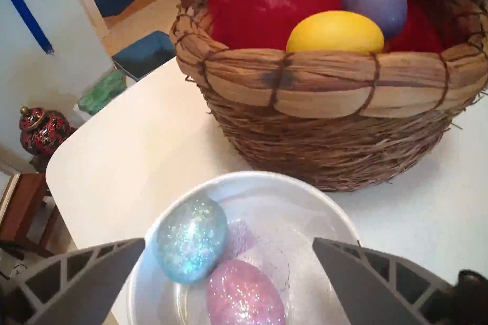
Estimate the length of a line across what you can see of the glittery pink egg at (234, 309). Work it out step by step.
Real size ≈ 3.9 cm
Edges: (209, 316), (280, 298)
Size in the image = √((280 - 209)² + (316 - 298)²) = 73 px
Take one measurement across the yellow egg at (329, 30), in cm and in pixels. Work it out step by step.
Real size ≈ 4.9 cm
Edges: (292, 30), (381, 32)
Size in the image = √((381 - 292)² + (32 - 30)²) = 89 px
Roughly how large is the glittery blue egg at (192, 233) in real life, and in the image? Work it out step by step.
Real size ≈ 5.2 cm
Edges: (168, 277), (212, 200)
Size in the image = √((212 - 168)² + (277 - 200)²) = 89 px
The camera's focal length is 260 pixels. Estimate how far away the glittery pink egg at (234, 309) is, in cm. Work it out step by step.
Depth = focal length · real size / size in the image = 260 · 3.9 / 73 = 13.9 cm
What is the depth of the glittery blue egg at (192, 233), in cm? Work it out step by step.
Depth = focal length · real size / size in the image = 260 · 5.2 / 89 = 15.2 cm
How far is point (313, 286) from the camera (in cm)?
16.5
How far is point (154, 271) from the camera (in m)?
0.165
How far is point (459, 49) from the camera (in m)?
0.109
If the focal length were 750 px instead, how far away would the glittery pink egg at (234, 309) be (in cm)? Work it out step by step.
Depth = focal length · real size / size in the image = 750 · 3.9 / 73 = 40.1 cm
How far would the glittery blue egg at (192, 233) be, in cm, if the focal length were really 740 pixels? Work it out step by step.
Depth = focal length · real size / size in the image = 740 · 5.2 / 89 = 43.2 cm
